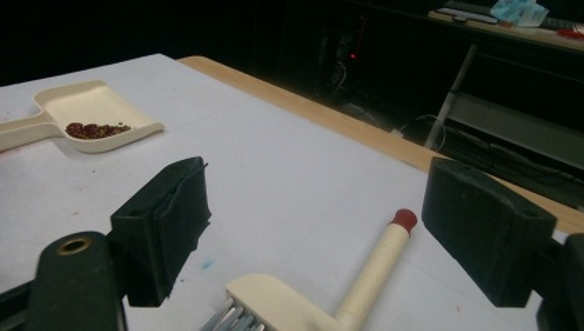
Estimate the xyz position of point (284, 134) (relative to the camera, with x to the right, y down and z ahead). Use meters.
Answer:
(-0.010, -0.044, 0.428)

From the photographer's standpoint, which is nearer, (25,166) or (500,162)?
(25,166)

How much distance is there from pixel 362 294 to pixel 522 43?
97.2 cm

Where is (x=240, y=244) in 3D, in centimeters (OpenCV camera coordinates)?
(-4.6, 7.2, 27.1)

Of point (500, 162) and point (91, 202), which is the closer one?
point (91, 202)

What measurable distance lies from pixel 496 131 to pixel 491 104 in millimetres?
145

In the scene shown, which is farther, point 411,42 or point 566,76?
point 411,42

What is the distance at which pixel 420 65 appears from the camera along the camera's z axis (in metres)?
1.615

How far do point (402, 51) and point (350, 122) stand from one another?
1400 millimetres

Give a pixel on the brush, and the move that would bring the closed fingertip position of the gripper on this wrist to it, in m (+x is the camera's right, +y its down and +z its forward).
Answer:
(368, 275), offset (0.052, 0.080, 0.123)

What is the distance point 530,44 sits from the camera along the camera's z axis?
835mm

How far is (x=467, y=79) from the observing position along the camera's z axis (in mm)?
1438

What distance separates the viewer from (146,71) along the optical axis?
55.2 cm

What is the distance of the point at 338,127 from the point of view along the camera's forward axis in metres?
0.492

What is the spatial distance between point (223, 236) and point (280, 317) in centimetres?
10.2

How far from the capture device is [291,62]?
1.568 m

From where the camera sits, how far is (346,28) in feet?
6.198

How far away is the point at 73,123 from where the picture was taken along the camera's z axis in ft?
1.258
